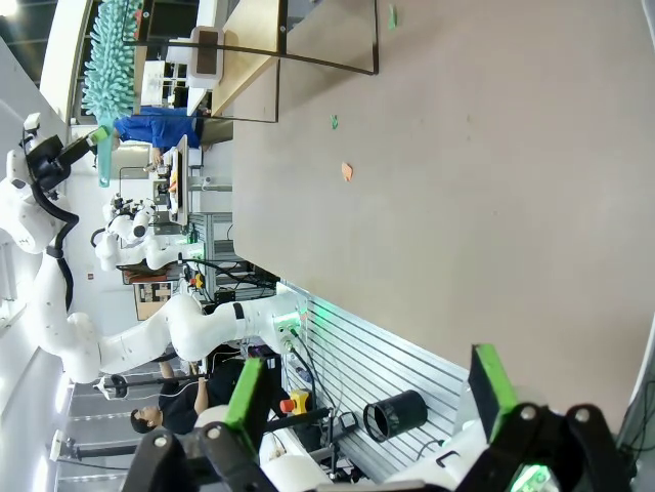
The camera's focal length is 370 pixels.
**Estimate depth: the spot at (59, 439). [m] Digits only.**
0.53

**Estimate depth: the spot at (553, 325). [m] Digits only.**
0.31

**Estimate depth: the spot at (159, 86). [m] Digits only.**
4.00

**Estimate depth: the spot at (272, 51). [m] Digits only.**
0.42

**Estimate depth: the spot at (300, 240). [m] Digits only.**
0.78

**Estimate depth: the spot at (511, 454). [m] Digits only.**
0.07

